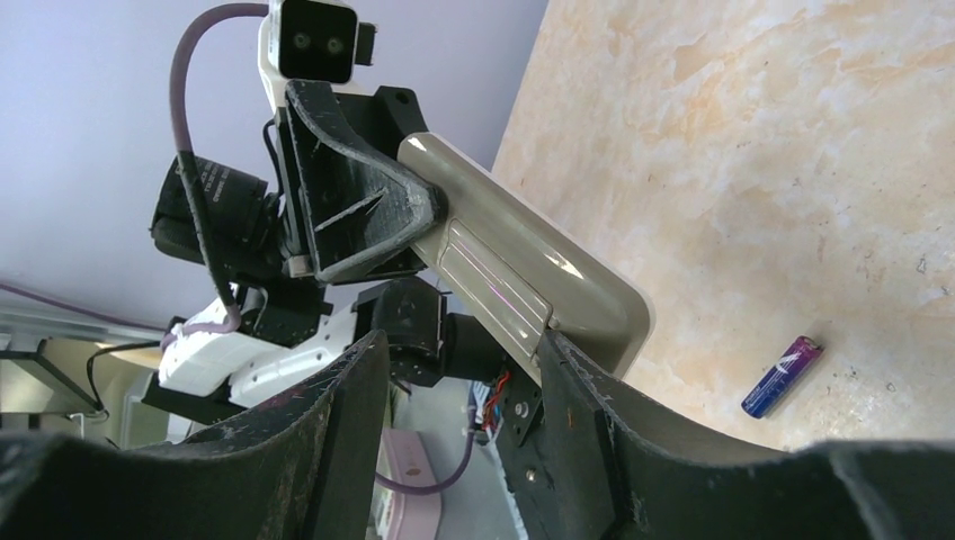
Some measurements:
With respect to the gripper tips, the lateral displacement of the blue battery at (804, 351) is 0.142 m to the right.
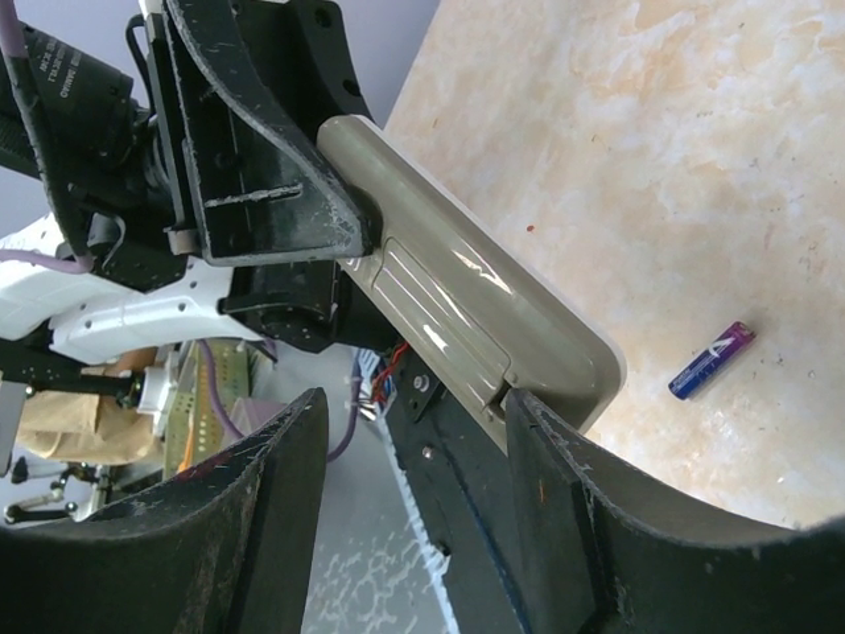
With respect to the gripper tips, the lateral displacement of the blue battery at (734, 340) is 0.133 m to the right.
